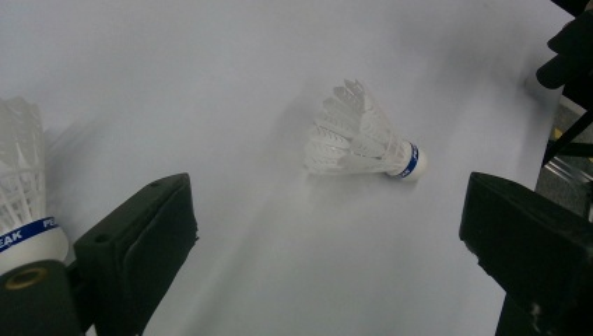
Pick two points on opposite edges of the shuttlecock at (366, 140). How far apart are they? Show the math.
Real size ≈ 4.9 cm
Edges: (364, 172), (370, 92)
Size in pixels = √((370 − 364)² + (172 − 92)²) = 80 px
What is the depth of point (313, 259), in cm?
18.6
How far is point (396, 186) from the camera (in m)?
0.219
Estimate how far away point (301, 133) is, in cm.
21.8
